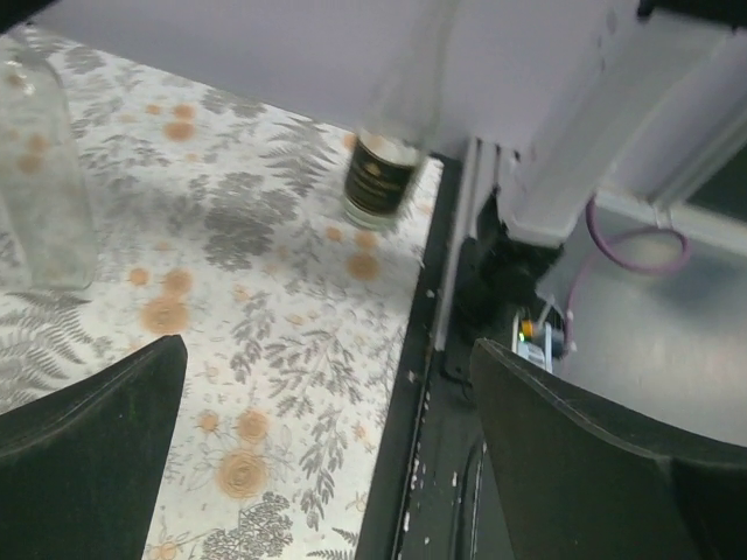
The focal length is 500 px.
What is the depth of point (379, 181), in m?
0.543
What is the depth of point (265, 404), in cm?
46.1
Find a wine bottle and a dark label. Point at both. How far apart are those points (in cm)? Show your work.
Wine bottle: at (395, 134), depth ≈ 50.3 cm
Dark label: at (377, 180), depth ≈ 54.2 cm
Offset across the image ≈ 4.0 cm
Depth offset = 54.2 − 50.3 = 3.9 cm
Straight-line distance = √(offset across the image² + depth offset²) = √(4.0² + 3.9²) = 5.6 cm
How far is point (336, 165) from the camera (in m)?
0.668
